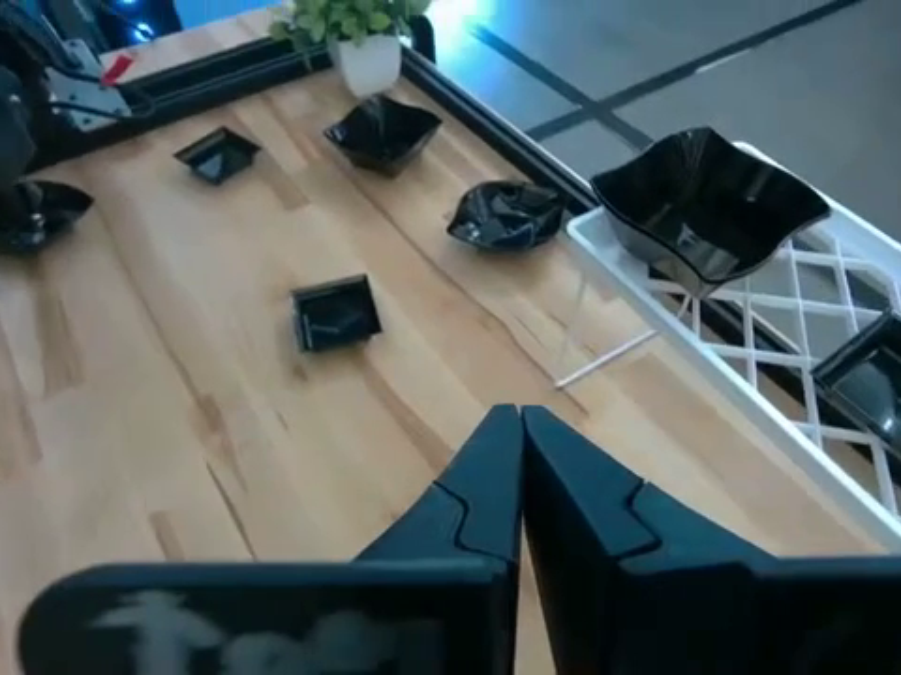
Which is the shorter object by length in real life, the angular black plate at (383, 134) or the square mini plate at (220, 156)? The square mini plate
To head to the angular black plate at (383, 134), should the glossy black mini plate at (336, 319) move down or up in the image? Up
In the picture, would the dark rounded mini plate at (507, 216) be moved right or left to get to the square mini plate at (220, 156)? Left
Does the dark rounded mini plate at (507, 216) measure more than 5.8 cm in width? Yep
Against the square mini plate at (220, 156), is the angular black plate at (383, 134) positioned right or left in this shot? Right
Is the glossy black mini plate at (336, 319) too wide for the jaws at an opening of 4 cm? Yep
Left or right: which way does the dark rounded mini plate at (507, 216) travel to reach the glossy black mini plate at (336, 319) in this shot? Left
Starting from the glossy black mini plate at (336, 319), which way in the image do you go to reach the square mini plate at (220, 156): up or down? Up
